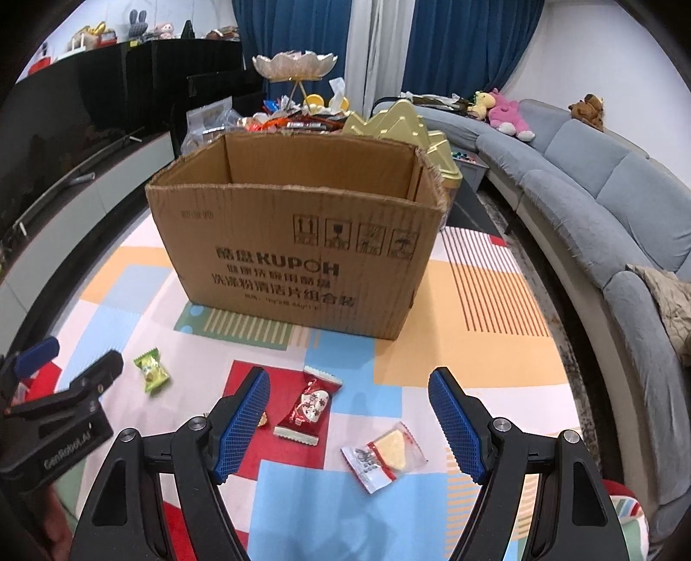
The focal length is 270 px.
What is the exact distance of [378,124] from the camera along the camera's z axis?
32.4 cm

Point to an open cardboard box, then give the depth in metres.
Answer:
(302, 259), 0.190 metres

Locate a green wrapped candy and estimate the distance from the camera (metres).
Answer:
(150, 369), 0.194 metres

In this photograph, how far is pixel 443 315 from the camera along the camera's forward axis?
0.288 metres

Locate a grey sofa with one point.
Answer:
(605, 207)

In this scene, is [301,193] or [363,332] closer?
[301,193]

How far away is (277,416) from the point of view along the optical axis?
0.653 ft

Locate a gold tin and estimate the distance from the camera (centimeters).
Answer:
(415,134), 31.8 centimeters

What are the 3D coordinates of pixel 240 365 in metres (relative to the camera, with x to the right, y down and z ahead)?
(-0.101, 0.064, 0.227)

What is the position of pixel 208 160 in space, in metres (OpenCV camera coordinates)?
(-0.155, -0.150, 0.234)

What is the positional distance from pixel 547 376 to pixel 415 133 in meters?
0.362

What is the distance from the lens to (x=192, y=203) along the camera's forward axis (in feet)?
0.527

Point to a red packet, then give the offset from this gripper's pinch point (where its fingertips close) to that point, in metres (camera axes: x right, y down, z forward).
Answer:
(309, 406), offset (-0.032, 0.047, 0.061)

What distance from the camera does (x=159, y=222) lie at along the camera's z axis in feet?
0.582

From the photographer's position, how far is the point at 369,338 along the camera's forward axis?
0.259 metres

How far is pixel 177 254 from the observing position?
0.205m

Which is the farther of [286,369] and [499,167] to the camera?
[499,167]

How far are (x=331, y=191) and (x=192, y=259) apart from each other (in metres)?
0.146

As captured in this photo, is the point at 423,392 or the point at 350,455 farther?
the point at 423,392

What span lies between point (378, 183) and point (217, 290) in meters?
0.206

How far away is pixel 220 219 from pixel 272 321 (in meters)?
0.124

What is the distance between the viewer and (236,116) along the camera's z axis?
1.692 ft
